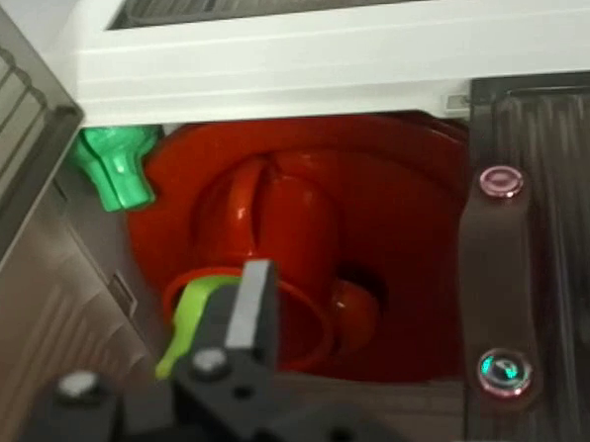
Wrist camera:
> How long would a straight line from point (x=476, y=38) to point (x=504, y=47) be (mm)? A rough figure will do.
approx. 15 millimeters
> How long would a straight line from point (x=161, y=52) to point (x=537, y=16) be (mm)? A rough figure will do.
approx. 202 millimeters
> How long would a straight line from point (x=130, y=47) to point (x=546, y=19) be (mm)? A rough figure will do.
approx. 229 millimeters
